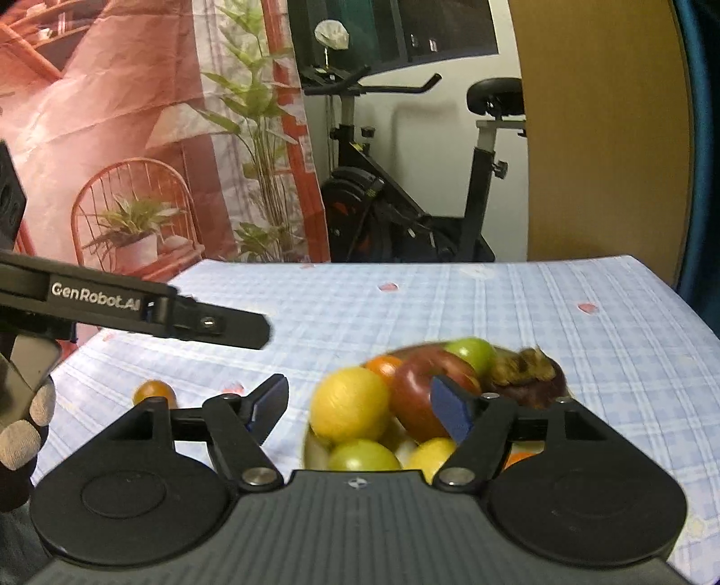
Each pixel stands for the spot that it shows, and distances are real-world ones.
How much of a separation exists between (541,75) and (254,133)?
901 mm

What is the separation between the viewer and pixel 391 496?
5.2cm

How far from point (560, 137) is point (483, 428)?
0.55 m

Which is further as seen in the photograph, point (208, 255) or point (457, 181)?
point (457, 181)

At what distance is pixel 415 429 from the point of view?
0.622 feet

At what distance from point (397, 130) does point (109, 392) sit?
1.39m

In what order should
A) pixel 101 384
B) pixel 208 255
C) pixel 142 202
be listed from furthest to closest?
1. pixel 208 255
2. pixel 142 202
3. pixel 101 384

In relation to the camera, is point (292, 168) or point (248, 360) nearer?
point (248, 360)

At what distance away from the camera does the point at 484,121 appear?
78.4 centimetres

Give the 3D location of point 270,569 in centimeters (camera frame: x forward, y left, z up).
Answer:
(3.4, 1.2, -3.7)

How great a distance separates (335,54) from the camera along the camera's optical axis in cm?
142.9

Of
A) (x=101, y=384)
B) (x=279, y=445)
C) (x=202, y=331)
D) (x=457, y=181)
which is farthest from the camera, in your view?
(x=457, y=181)

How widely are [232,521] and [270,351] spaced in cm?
32.3

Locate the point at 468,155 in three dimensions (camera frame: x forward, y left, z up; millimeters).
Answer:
(1147, -424, 552)

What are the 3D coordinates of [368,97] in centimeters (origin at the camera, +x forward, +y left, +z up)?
(132.6, -5.5, 91.6)

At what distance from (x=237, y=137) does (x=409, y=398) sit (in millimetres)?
1058

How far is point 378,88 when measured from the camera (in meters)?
1.14

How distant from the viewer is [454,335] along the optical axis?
333mm

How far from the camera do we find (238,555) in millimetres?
36

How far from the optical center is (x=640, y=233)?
39.6 centimetres

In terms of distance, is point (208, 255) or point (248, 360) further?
point (208, 255)

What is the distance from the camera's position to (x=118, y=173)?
73.4 cm

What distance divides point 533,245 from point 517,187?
0.63 meters
